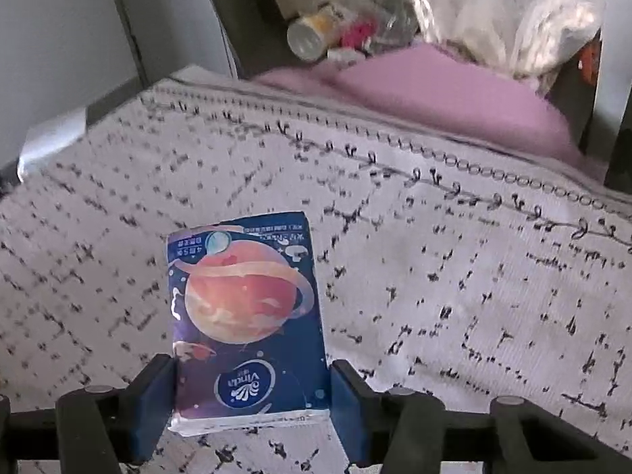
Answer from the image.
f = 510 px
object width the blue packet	1.7 inches
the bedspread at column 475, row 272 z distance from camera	12.4 inches
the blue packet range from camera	5.9 inches
